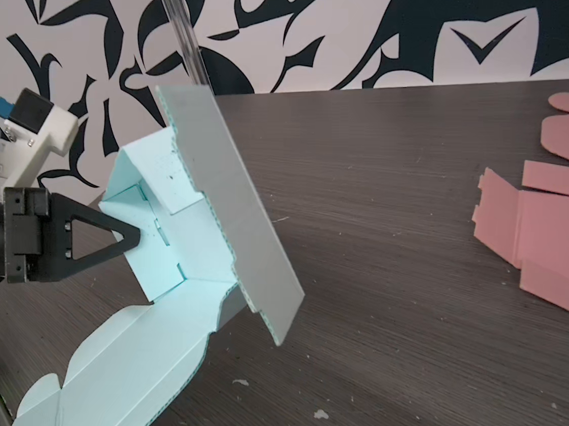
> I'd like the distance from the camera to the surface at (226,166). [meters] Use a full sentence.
From where the picture was taken, the surface at (226,166) is about 0.133 m away.
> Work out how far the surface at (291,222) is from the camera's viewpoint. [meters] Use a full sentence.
The surface at (291,222) has a depth from the camera of 0.453 m.
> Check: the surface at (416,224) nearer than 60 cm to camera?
Yes
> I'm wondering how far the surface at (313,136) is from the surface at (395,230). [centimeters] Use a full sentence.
The straight-line distance between the surface at (395,230) and the surface at (313,136) is 25.2 cm.
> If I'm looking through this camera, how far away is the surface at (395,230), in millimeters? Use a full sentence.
The surface at (395,230) lies at roughly 402 mm from the camera.
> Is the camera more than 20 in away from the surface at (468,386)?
No
